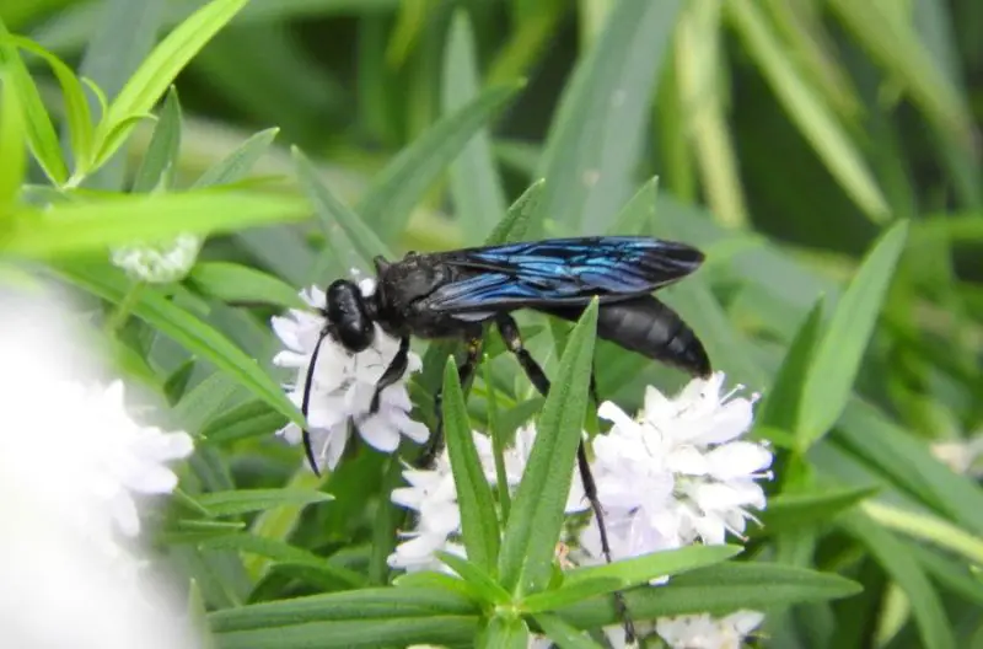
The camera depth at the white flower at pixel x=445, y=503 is 4.8 inches.
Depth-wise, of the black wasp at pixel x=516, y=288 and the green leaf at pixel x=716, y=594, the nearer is the green leaf.
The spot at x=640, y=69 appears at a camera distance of 7.1 inches.
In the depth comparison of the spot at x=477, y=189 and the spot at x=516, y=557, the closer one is the spot at x=516, y=557.
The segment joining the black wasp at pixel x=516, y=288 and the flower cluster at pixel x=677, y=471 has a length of 1.1 inches.
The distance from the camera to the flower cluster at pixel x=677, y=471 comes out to 4.8 inches.
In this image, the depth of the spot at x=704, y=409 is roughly 4.9 inches.
